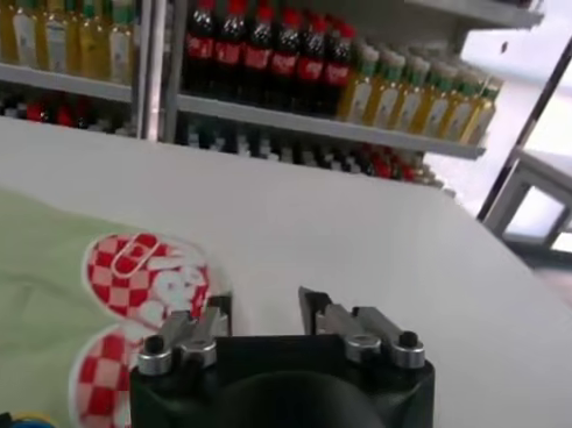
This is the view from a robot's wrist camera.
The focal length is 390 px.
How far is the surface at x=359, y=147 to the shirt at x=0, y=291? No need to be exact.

1231 mm

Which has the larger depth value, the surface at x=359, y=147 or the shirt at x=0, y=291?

the surface at x=359, y=147

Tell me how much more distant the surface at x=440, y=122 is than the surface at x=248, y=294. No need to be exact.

826 mm

